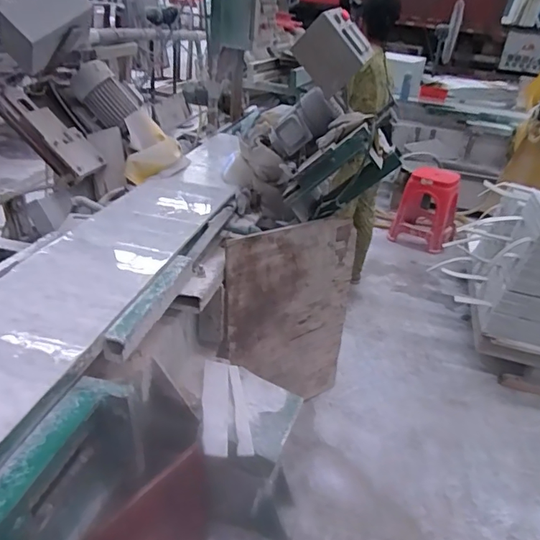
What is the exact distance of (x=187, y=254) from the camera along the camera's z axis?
1237 millimetres

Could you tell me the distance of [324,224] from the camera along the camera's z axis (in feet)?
4.888

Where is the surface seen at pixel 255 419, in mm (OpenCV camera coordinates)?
(-39, 407, 1249)

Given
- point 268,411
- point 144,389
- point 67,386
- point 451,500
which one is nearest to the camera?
point 67,386

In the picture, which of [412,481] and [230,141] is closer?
[412,481]

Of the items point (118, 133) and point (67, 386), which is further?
point (118, 133)

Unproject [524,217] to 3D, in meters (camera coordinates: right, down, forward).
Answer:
(1.037, -0.208, 1.886)

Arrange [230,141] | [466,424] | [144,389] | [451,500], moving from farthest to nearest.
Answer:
1. [230,141]
2. [466,424]
3. [451,500]
4. [144,389]

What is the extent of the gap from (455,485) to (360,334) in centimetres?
82.8

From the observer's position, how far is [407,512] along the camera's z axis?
133.9 cm

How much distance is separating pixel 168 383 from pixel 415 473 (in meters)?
0.857

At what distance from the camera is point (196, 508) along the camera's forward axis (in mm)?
1115

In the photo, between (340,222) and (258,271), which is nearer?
(258,271)

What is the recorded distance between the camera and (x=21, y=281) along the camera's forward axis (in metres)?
1.032

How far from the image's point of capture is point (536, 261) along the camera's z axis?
1693mm

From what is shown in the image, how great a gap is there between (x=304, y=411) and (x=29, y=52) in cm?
145.7

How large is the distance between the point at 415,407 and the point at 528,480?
0.437m

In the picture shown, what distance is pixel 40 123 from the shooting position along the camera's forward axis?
1.545 m

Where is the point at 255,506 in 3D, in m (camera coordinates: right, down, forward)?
(-0.038, 0.612, 1.176)

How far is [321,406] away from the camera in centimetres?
175.4

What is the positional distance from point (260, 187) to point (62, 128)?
66.7 cm

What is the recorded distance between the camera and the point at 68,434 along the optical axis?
745mm

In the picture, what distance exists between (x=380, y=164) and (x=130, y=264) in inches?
29.88
